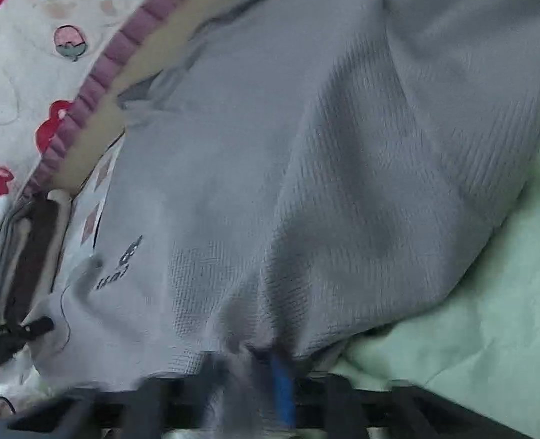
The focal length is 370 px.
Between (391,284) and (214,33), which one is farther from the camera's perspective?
(214,33)

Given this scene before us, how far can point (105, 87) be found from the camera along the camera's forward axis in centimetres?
61.4

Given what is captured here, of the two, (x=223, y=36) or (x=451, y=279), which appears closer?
(x=451, y=279)

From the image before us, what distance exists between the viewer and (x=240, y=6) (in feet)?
1.533

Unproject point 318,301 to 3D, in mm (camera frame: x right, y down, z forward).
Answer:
(20, 32, 143)

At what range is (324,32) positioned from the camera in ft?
0.946

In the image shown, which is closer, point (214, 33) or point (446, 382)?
point (446, 382)

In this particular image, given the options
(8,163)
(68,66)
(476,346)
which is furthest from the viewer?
(8,163)

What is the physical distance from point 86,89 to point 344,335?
67.0cm

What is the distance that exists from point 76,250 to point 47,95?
0.316 m

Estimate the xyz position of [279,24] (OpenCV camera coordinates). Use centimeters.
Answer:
(1.4, -21.5, 36.6)

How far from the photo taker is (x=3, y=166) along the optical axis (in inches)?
28.76

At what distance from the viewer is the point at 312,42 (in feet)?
0.971

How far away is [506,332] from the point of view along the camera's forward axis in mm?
114

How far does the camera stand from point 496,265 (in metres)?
0.130

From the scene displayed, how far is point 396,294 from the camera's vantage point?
0.436 feet

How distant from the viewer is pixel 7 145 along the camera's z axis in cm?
68.3

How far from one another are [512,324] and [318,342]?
0.078 m

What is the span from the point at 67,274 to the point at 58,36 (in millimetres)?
446

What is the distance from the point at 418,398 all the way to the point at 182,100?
0.469m

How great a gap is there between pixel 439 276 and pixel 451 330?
0.022m

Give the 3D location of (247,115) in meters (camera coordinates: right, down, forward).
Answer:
(-0.019, -0.093, 0.320)

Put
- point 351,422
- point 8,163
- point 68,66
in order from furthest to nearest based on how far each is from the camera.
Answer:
point 8,163 → point 68,66 → point 351,422
